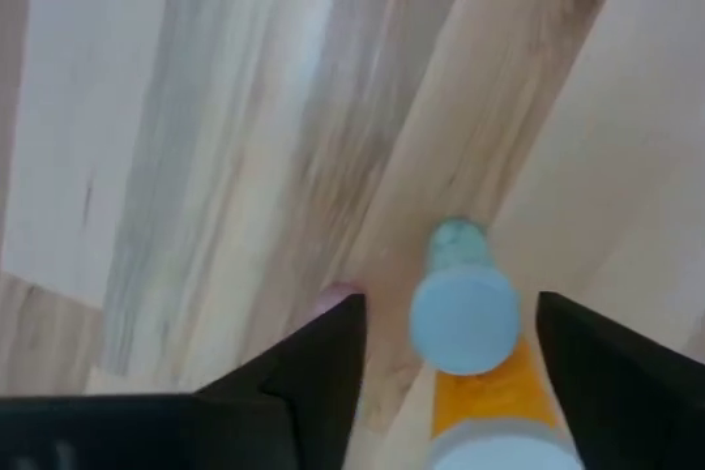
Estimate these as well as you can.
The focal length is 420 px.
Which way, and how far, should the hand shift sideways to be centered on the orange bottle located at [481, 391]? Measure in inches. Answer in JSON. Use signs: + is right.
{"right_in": 0.3}
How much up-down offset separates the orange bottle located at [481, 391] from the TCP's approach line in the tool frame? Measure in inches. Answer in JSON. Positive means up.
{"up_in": -1.0}
